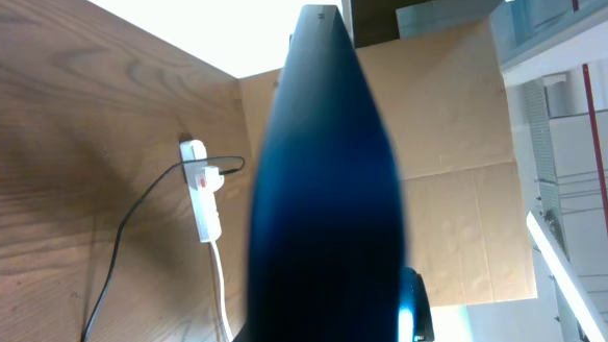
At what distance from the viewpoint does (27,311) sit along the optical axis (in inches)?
13.15

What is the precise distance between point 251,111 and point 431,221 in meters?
0.648

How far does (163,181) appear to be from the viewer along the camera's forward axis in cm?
59.6

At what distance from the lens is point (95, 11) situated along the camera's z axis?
0.500 metres

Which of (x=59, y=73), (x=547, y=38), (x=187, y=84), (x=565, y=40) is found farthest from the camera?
(x=547, y=38)

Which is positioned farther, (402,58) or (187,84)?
(402,58)

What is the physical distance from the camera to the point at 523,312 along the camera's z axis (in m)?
3.255

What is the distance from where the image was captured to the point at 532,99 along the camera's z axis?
9.628 ft

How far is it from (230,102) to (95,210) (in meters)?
0.613

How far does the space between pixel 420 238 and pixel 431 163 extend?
22.4cm

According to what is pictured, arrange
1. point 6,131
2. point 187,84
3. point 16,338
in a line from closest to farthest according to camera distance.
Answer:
1. point 16,338
2. point 6,131
3. point 187,84

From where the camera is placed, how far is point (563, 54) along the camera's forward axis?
2148mm

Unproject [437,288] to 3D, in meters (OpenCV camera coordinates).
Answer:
(0.399, 0.350, 0.998)

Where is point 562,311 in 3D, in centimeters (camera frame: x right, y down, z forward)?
(247.3, 134.0, 315.0)

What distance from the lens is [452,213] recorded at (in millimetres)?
972

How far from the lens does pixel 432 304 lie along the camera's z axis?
100.6 centimetres

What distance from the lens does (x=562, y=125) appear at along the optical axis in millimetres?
2743

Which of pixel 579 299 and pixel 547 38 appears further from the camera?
pixel 579 299

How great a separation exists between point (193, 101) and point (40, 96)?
384mm

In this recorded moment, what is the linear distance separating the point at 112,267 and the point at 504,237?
0.974 metres

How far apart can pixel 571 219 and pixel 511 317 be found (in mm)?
1171

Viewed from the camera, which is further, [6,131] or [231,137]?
[231,137]

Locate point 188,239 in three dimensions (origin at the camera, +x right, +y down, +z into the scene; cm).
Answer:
(-21.7, 12.9, 64.3)
